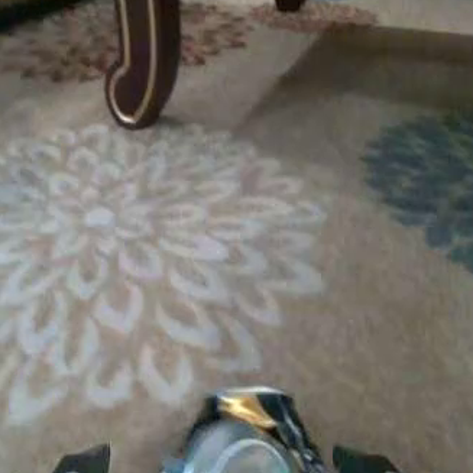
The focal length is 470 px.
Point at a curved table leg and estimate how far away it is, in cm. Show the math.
Pixel: (159, 42)
Edges: (120, 38), (179, 39)
Apparent size = sqrt((179 - 120)^2 + (39 - 38)^2) = 59 px
Physical size ≈ 7.7 cm
Depth = focal length * physical size / apparent size = 470 * 7.7 / 59 = 61.3 cm
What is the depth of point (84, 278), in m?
0.409
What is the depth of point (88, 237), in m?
0.454
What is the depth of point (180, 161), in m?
0.570
